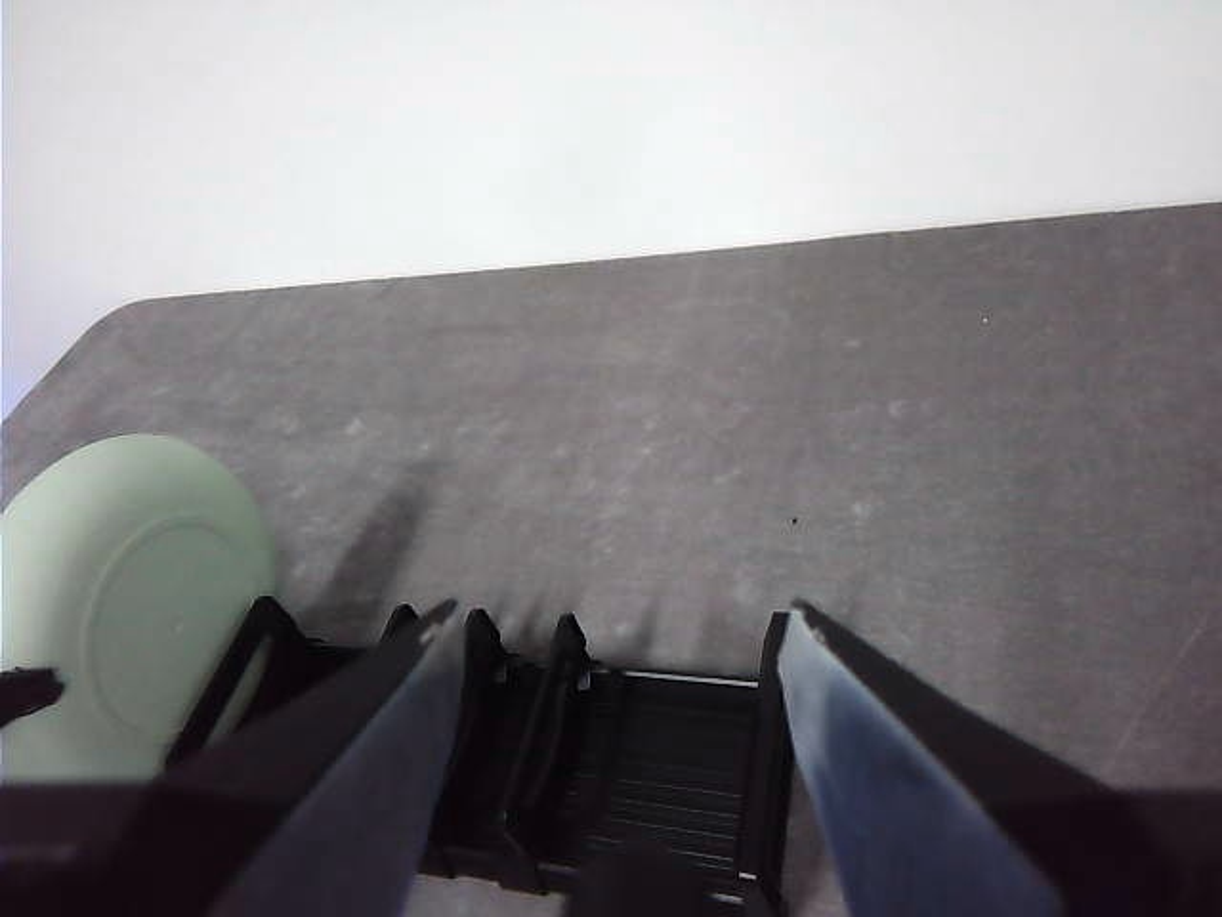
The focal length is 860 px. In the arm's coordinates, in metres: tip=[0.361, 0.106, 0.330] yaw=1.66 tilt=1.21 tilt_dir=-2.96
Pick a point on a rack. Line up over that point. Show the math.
Rack: pixel (652, 763)
Spot straight below the gripper: below the picture
Gap right in the picture ≈ -0.054 m
Gap up in the picture ≈ 0.136 m
Picture right, in the arm's axes = (cos(yaw), sin(yaw)) = (cos(1.66), sin(1.66)) = (-0.089, 0.996)
Picture up, in the arm's axes = (-sin(yaw), cos(yaw)) = (-0.996, -0.089)
Move = gap right × picture right + gap up × picture up = -0.054 × (-0.089, 0.996) + 0.136 × (-0.996, -0.089) = (-0.131, -0.066) m
Target = tip + move = (0.361, 0.106) + (-0.131, -0.066) = (0.230, 0.040) m
Distance to move = √((-0.131)² + (-0.066)²) = 0.147 m
Already lined up (within 0.02 m)? 0.147 ≥ 0.02, so no
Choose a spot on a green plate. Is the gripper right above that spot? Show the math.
Green plate: pixel (113, 593)
Spot straight below the gripper: below the picture
Gap right in the picture ≈ -0.266 m
Gap up in the picture ≈ 0.159 m
Picture right, in the arm's axes = (cos(yaw), sin(yaw)) = (cos(1.66), sin(1.66)) = (-0.089, 0.996)
Picture up, in the arm's axes = (-sin(yaw), cos(yaw)) = (-0.996, -0.089)
Move = gap right × picture right + gap up × picture up = -0.266 × (-0.089, 0.996) + 0.159 × (-0.996, -0.089) = (-0.135, -0.279) m
Target = tip + move = (0.361, 0.106) + (-0.135, -0.279) = (0.226, -0.173) m
Distance to move = √((-0.135)² + (-0.279)²) = 0.310 m
Lined up (within 0.02 m)? 0.310 ≥ 0.02, so no
